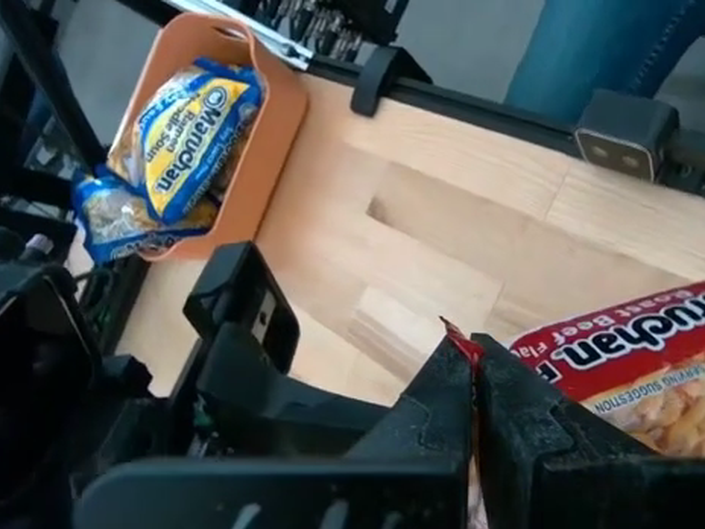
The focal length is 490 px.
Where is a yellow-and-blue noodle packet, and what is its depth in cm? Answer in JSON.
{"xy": [198, 114], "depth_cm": 39.7}
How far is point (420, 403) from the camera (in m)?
0.074
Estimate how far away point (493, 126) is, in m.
0.348
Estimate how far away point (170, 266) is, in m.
0.515
